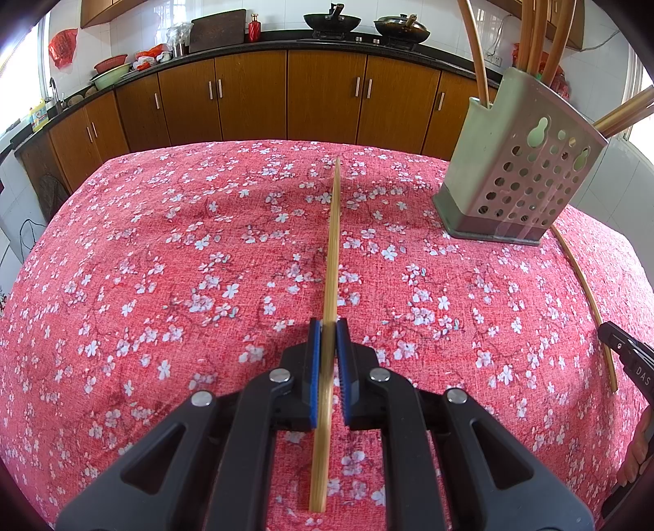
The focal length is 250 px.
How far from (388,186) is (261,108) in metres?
1.226

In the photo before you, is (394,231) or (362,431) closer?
(362,431)

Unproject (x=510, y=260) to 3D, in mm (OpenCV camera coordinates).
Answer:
(160, -5, 176)

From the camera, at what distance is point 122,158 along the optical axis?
0.831 ft

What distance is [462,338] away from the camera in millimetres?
130

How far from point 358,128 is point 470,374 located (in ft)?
4.391

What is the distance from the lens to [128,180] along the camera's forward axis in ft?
0.708

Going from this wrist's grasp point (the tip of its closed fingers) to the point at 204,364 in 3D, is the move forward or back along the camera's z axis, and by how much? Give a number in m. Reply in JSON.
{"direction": "back", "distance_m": 0.019}

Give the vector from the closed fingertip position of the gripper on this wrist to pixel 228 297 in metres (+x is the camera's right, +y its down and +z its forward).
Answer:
(-0.056, -0.017, 0.007)

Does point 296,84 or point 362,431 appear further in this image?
point 296,84

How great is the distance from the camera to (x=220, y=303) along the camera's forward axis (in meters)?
0.135

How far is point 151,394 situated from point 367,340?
0.121 metres

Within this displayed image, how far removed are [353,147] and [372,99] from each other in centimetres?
106.7

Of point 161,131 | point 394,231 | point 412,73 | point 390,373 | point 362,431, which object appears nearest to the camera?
point 390,373

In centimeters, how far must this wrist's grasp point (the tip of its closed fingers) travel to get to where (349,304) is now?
2.2

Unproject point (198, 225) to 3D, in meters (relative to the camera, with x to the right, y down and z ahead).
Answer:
(-0.097, -0.031, 0.173)

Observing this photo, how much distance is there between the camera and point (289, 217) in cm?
18.3

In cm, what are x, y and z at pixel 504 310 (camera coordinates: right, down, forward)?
(12.6, 3.1, 14.3)

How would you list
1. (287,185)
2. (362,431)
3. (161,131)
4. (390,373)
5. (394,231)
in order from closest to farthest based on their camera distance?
(390,373)
(362,431)
(394,231)
(287,185)
(161,131)

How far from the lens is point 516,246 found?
19.2 centimetres

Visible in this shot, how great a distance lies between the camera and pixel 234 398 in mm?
71

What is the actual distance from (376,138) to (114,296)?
4.524ft

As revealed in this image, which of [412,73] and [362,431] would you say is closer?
[362,431]

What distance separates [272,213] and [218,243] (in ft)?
0.153

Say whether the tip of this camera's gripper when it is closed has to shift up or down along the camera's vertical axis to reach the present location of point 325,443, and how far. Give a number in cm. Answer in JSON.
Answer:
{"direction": "down", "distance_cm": 4.3}

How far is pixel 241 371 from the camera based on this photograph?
0.366 ft

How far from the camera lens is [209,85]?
0.961 meters
